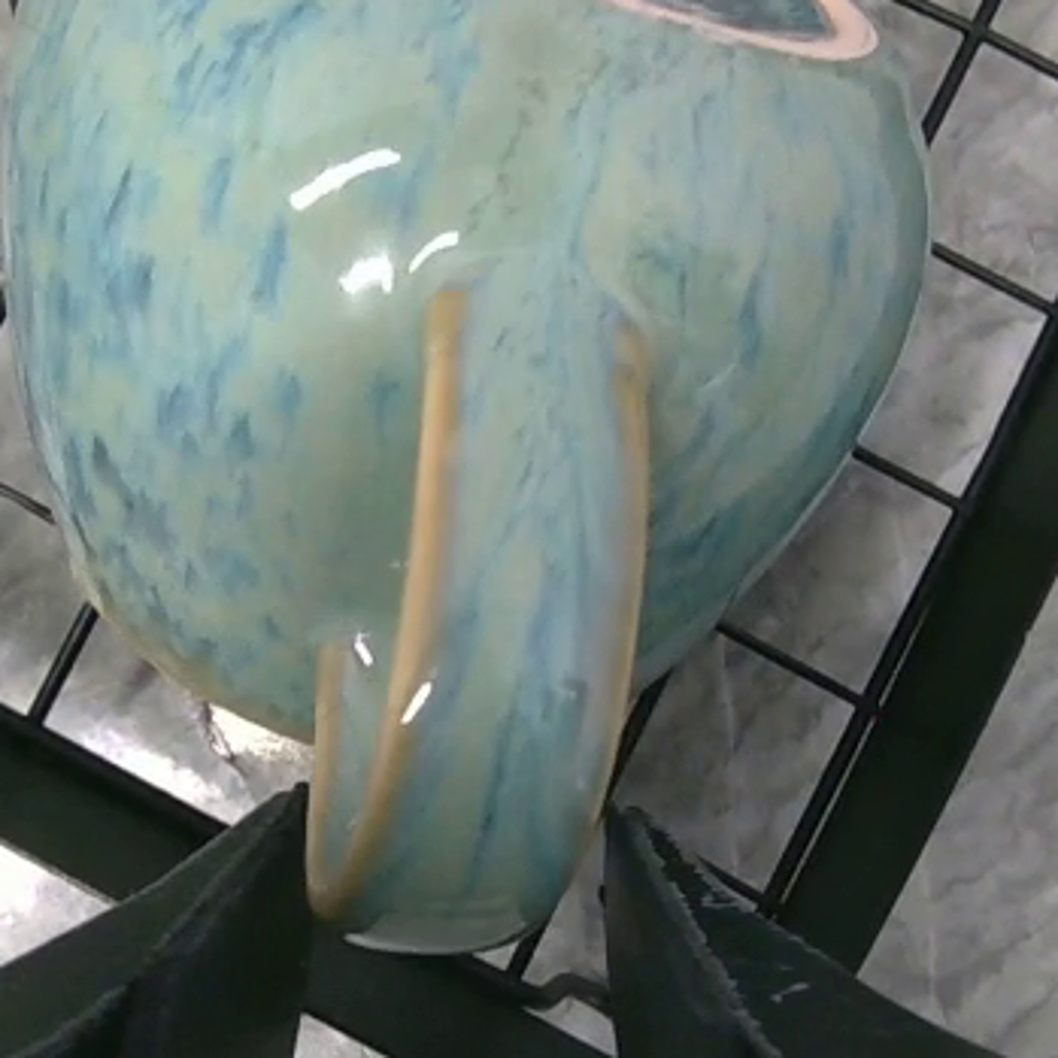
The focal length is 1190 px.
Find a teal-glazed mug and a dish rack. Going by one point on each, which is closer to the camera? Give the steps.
Teal-glazed mug: pixel (465, 292), depth ≈ 9.6 cm
Dish rack: pixel (459, 1020), depth ≈ 16.2 cm
Compare the depths: 9.6 < 16.2
Closer to the camera: teal-glazed mug
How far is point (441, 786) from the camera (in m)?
0.094
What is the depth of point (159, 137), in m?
0.102
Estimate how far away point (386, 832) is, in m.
0.096
